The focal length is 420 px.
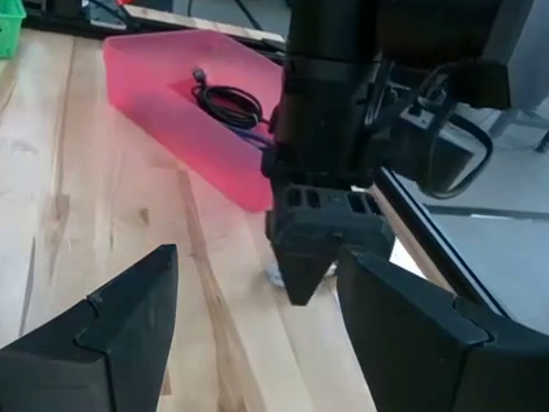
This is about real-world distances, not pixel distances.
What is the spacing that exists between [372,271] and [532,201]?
117.87 inches

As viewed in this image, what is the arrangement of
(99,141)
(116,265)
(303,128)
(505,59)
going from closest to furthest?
(505,59) → (303,128) → (116,265) → (99,141)

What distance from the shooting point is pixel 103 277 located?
0.29m

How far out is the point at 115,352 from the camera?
5.9 cm

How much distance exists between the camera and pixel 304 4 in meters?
0.22

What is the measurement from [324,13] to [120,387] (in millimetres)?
202

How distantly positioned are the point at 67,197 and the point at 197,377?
0.18m

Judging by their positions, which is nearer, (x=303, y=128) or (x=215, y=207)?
(x=303, y=128)

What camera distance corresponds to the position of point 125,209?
347 millimetres

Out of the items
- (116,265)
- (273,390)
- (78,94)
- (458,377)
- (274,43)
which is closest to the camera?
(458,377)

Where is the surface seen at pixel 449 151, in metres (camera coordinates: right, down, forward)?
(0.099, -0.031, 0.253)

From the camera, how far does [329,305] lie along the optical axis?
0.34 m

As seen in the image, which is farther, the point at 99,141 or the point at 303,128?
the point at 99,141

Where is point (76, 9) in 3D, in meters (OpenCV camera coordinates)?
(-0.281, -0.279, 0.563)

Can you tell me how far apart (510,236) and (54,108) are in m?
2.37

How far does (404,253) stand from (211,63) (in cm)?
33.9

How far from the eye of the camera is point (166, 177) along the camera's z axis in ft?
1.30

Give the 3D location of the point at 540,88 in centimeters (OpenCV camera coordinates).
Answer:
(11.4, -5.1, 19.3)

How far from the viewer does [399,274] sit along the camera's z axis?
9.0 centimetres

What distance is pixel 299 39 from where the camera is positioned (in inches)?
8.90

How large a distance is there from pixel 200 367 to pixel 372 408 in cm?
11.7

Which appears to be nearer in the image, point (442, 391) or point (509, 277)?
point (442, 391)

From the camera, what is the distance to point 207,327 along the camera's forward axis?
0.29m
